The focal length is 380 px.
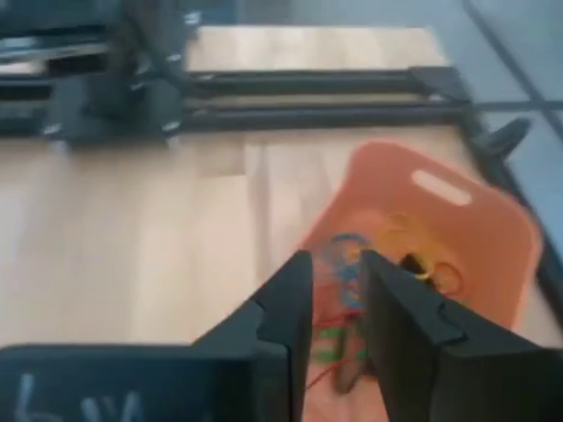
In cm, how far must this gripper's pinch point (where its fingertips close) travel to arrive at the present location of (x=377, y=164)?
21.4

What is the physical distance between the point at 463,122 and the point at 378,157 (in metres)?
0.175

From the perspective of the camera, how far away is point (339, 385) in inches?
10.30

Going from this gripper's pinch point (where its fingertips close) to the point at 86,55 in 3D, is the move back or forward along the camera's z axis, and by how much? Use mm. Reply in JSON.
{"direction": "forward", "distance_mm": 57}

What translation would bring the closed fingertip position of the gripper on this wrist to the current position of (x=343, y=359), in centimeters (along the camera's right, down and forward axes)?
(3.1, 8.9, 16.4)

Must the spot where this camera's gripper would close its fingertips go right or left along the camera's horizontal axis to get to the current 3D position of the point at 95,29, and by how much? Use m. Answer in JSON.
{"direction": "left", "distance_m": 0.083}

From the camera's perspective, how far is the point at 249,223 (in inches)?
13.23

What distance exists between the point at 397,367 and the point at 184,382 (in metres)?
0.055

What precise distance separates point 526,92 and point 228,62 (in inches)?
74.85

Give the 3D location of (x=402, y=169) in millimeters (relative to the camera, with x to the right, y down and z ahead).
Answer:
(98, -34, 303)

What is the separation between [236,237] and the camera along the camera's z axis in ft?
1.075

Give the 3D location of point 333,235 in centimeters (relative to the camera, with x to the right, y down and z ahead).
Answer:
(4.5, 2.0, 32.6)

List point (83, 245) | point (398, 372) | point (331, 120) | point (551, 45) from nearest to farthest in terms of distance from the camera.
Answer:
point (398, 372) → point (83, 245) → point (331, 120) → point (551, 45)

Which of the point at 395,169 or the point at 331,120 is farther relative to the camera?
the point at 331,120

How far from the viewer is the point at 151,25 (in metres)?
0.328

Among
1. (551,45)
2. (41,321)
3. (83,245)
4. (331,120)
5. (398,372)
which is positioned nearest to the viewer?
(398,372)

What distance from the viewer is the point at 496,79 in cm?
185.4

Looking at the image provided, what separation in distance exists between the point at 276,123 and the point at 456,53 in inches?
76.85

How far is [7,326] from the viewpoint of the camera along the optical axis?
0.274 meters

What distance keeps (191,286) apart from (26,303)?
0.392ft

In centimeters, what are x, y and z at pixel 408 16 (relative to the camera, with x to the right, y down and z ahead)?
(72.5, -110.4, 212.5)

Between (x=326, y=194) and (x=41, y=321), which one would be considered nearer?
(x=41, y=321)

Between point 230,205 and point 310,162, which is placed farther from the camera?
point 310,162

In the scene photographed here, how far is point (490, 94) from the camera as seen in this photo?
178.1cm

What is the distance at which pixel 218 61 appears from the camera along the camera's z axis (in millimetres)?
455

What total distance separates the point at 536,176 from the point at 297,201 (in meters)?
1.526

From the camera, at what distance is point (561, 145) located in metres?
1.602
